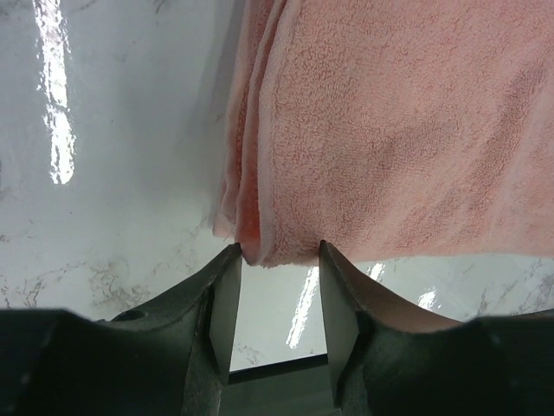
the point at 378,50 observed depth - 14.4cm
